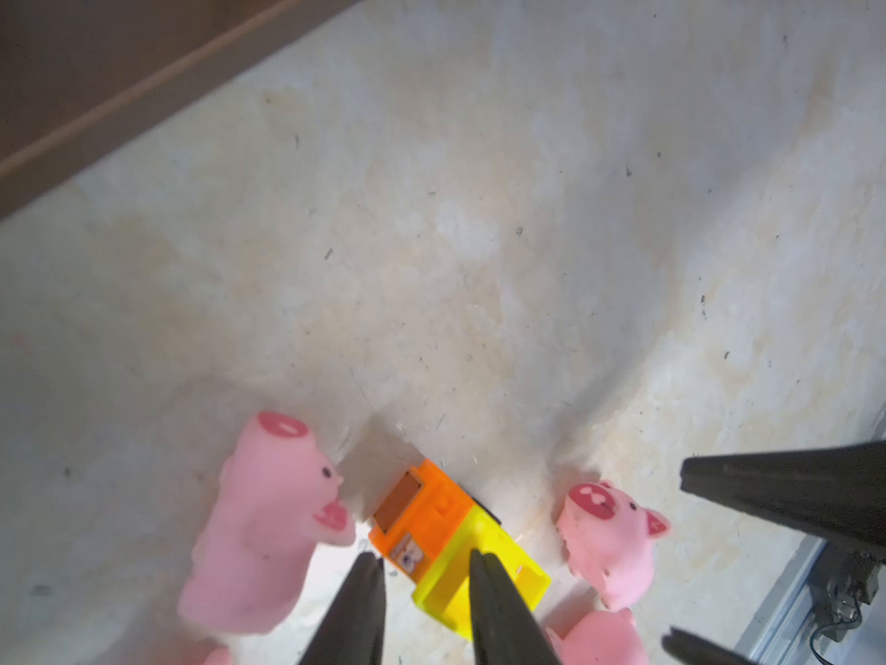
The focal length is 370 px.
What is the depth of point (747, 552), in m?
0.221
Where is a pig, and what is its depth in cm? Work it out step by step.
Location: (608, 530)
Endpoints: (583, 578), (633, 500)
Span in the image = √((633 - 583)² + (578 - 500)²) = 93 px
Actual span ≈ 3.4 cm
Depth = focal length · actual span / span in the image = 370 · 3.4 / 93 = 13.5 cm
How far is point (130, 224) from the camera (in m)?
0.083
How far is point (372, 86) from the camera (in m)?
0.102
